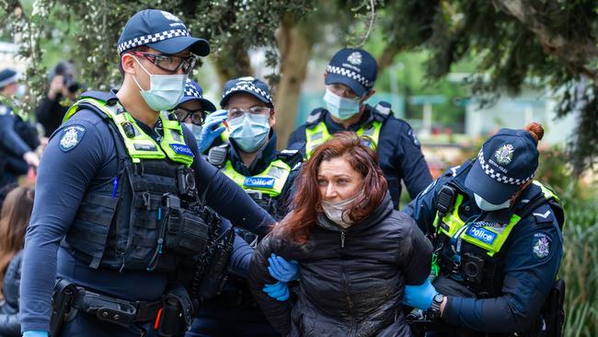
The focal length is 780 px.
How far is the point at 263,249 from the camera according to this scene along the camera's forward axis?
3195mm

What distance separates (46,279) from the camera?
272cm

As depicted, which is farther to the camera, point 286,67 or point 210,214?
point 286,67

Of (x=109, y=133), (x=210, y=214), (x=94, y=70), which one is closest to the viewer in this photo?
(x=109, y=133)

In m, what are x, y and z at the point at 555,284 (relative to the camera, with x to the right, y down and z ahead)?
(1.16, 0.53, 3.53)

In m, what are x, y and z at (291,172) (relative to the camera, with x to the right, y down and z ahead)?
(-0.04, 0.02, 3.97)

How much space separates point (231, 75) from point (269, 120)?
3.20 metres

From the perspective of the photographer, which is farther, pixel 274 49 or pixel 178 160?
pixel 274 49

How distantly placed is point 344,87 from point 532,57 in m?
2.07

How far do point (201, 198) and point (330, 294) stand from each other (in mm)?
802

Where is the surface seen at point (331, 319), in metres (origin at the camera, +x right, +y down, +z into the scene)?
(0.13, 0.60, 3.08)

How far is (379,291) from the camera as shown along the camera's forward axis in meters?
3.04

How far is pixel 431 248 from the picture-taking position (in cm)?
312

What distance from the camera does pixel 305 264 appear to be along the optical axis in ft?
10.3

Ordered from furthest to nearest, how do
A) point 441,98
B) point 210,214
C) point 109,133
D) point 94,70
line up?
point 441,98, point 94,70, point 210,214, point 109,133

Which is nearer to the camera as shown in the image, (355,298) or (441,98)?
(355,298)

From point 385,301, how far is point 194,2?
2.77 metres

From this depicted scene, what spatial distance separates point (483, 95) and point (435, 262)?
12.2 ft

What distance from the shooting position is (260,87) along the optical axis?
4098 mm

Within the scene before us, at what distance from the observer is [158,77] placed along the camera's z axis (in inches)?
121

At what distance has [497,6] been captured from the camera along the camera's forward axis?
5.03 m

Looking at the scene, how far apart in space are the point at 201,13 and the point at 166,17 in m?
1.79

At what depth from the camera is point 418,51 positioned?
6938mm
